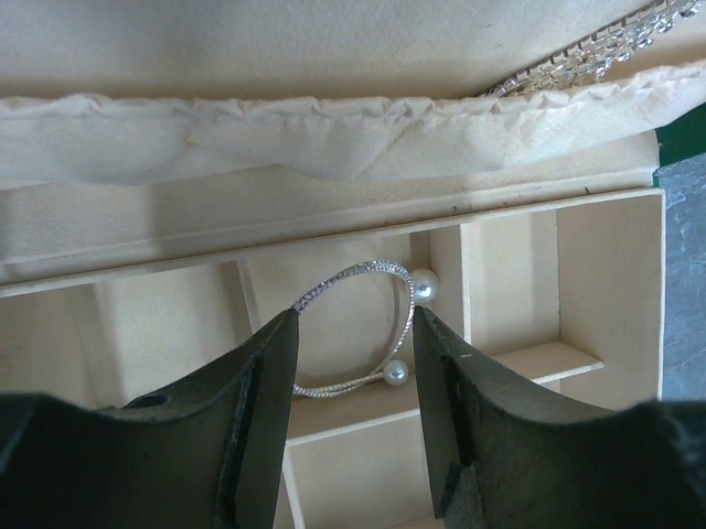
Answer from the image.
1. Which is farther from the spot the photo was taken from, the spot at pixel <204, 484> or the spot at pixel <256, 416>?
the spot at pixel <256, 416>
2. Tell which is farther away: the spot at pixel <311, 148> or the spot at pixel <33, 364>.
the spot at pixel <33, 364>
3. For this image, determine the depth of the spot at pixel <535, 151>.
11.0 centimeters
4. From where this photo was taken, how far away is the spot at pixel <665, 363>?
25.9 centimeters
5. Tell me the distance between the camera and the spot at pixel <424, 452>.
21.9 centimeters
